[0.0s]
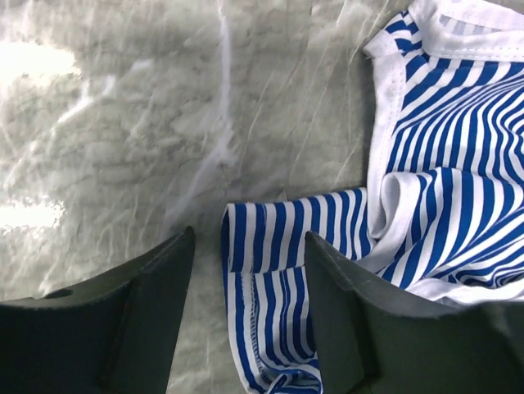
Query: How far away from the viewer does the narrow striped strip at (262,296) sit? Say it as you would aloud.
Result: eighteen centimetres
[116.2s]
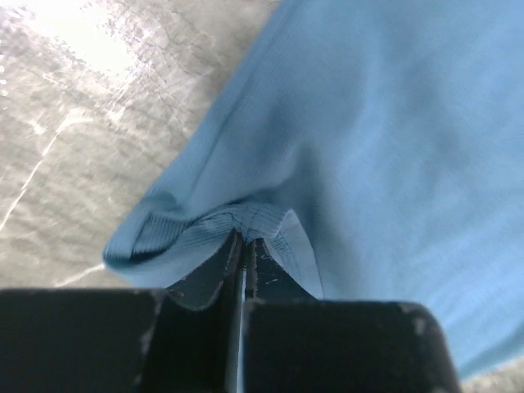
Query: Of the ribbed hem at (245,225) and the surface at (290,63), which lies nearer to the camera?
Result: the surface at (290,63)
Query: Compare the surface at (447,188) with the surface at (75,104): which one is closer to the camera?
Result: the surface at (75,104)
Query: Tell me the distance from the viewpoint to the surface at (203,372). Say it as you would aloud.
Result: six centimetres
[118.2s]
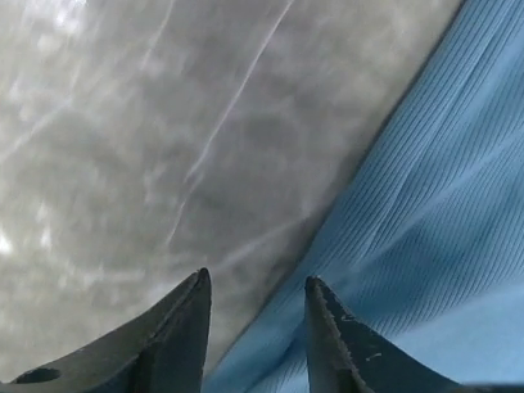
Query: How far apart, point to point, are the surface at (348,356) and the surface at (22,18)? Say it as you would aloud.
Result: ten centimetres
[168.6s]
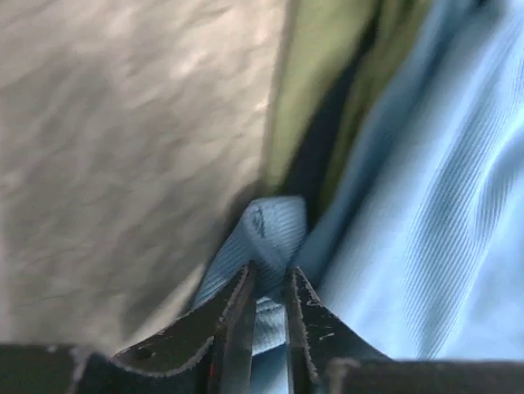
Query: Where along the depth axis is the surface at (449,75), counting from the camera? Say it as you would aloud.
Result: thirteen centimetres
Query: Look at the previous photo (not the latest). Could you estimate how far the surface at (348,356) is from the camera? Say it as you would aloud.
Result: eight centimetres
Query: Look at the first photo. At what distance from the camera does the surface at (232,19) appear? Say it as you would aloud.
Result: thirteen centimetres
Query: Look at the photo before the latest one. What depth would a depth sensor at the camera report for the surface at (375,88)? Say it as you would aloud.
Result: thirteen centimetres
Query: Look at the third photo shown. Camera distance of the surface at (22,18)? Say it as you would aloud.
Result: eleven centimetres
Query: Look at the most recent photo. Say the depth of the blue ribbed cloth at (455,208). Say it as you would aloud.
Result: fifteen centimetres
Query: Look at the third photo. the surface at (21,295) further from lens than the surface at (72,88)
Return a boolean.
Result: true
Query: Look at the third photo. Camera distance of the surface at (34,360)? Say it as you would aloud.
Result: seventeen centimetres
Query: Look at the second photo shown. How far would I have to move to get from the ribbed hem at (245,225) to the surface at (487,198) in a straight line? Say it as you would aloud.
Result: fourteen centimetres
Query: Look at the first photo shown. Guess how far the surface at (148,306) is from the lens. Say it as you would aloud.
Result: nine centimetres
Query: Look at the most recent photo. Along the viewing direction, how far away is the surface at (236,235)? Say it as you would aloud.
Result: sixteen centimetres
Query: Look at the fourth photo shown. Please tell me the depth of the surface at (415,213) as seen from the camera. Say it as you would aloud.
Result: fourteen centimetres
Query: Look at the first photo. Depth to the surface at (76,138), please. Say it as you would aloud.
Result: twelve centimetres
